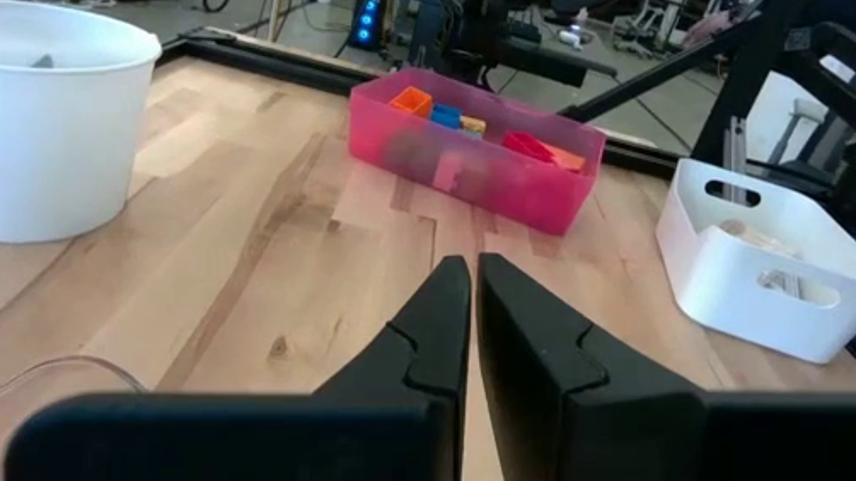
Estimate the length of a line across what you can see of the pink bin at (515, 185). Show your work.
Physical size ~ 24.5 cm
Edges: (349, 103), (591, 187)
Apparent size = sqrt((591 - 349)**2 + (187 - 103)**2) = 256 px
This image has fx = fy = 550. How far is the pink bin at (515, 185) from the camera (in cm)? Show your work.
Distance = focal length * physical size / apparent size = 550 * 24.5 / 256 = 52.6 cm
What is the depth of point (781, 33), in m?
0.678
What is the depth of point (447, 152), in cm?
53.4
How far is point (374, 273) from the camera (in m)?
0.398
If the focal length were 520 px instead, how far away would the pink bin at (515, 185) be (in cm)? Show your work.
Distance = focal length * physical size / apparent size = 520 * 24.5 / 256 = 49.8 cm
